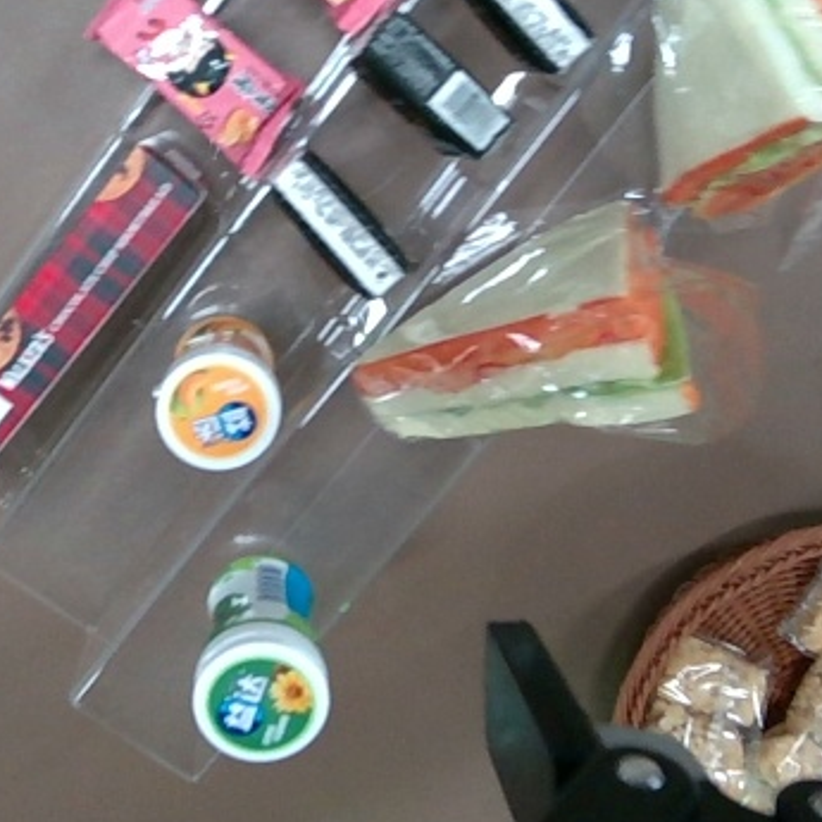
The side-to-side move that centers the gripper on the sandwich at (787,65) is 17.8 centimetres to the right.
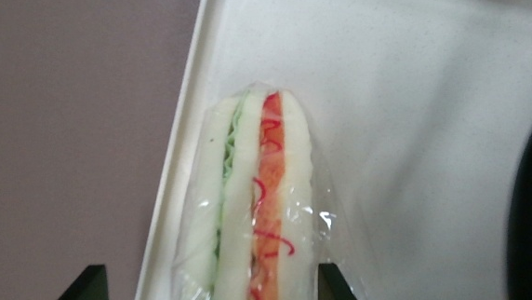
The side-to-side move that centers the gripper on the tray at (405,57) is 9.3 centimetres to the right.
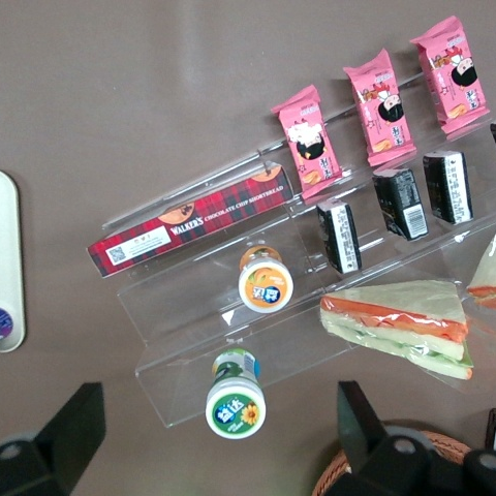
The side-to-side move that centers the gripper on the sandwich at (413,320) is 15.3 centimetres to the right.
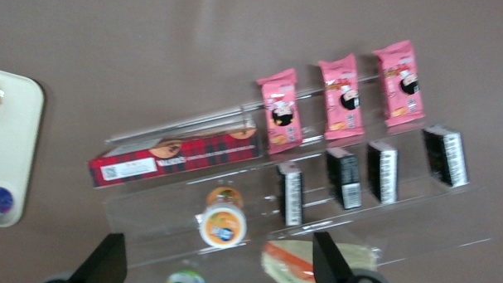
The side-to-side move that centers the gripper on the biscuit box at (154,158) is 11.1 centimetres to the left.
